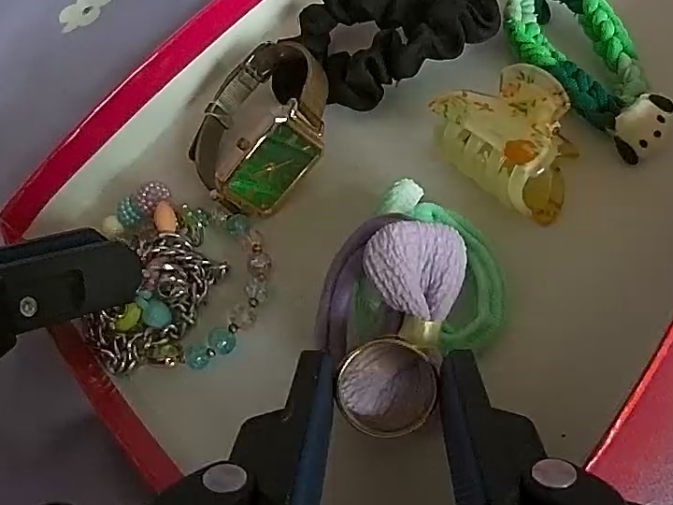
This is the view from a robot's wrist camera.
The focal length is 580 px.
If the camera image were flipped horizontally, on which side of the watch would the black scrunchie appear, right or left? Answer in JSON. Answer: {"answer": "left"}
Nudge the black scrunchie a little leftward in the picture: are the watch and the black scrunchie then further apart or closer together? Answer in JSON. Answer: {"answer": "closer together"}
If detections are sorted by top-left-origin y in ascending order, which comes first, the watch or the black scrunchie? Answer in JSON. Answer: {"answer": "the black scrunchie"}
